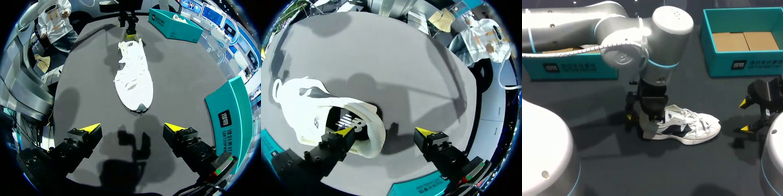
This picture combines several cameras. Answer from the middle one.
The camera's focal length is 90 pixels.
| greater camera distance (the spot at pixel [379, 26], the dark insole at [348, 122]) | spot at pixel [379, 26] |
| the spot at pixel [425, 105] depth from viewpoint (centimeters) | 24.5 |
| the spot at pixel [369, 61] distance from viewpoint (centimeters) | 20.1 |
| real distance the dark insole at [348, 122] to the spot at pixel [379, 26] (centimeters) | 28.7 |
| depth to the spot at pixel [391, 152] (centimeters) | 21.3 |
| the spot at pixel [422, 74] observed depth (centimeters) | 24.4 |
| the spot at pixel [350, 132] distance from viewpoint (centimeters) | 8.9 |
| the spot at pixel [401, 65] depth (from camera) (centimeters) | 22.4 |
